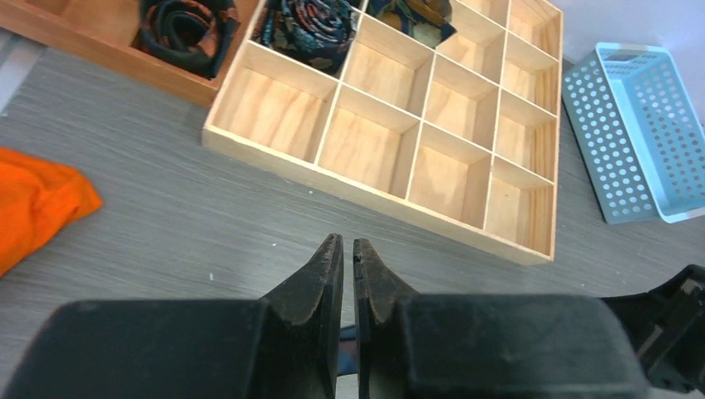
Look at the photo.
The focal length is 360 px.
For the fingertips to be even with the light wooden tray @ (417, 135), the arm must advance 25.4 centimetres.
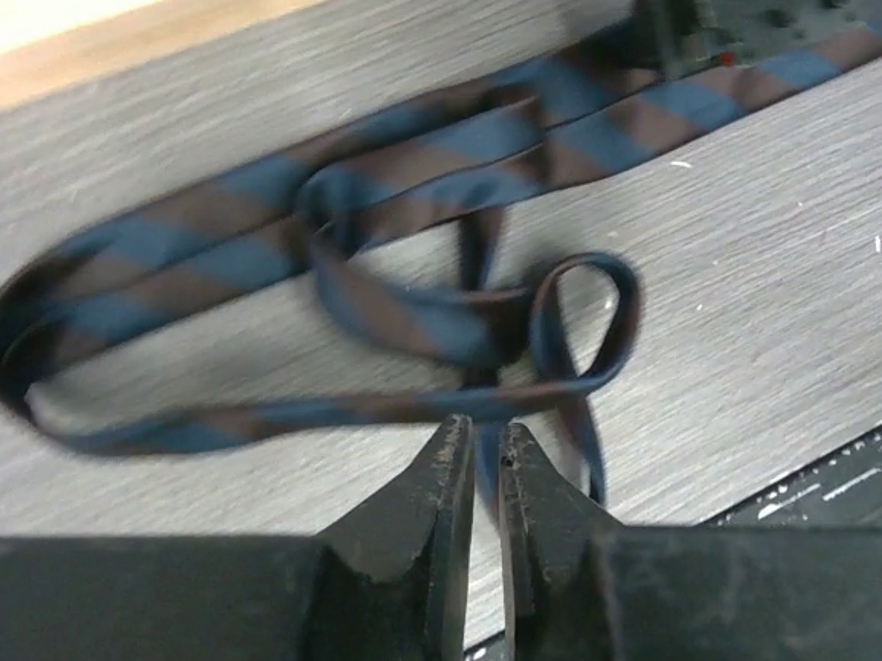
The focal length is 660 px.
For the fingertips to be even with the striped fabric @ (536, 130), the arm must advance 17.5 centimetres.
